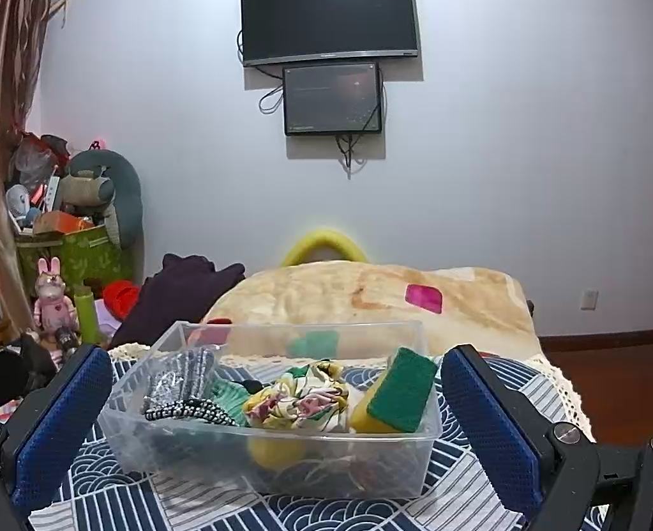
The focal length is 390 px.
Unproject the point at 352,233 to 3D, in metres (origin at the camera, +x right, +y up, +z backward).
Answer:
(0.109, 0.135, -1.683)

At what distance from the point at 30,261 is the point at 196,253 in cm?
81.4

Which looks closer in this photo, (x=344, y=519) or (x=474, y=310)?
(x=344, y=519)

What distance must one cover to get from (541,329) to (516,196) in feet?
2.118

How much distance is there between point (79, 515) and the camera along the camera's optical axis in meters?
0.224

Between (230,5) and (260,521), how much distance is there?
1.856 metres

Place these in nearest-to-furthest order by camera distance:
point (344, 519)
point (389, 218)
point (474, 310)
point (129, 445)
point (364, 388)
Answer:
point (344, 519) < point (129, 445) < point (364, 388) < point (474, 310) < point (389, 218)

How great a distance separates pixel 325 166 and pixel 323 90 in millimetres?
320

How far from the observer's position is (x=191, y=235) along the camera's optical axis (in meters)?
1.794

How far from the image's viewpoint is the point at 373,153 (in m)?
1.573

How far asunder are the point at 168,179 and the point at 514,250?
1.611 meters

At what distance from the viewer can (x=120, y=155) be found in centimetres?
166.1

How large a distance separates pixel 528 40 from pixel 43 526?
194.7cm

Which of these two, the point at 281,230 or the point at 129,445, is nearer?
the point at 129,445

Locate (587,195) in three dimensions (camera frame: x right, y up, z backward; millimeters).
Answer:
(1180, 284, -1465)

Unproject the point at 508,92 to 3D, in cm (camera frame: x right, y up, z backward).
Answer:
(78.1, 69.2, -141.0)

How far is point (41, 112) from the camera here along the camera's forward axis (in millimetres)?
1727

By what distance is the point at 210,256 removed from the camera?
5.932ft

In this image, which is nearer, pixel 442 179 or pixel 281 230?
pixel 442 179

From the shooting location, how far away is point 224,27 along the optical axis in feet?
4.899

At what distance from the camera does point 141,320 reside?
823 millimetres

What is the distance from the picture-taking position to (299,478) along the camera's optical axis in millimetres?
254

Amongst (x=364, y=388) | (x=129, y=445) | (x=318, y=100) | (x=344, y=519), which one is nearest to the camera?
(x=344, y=519)
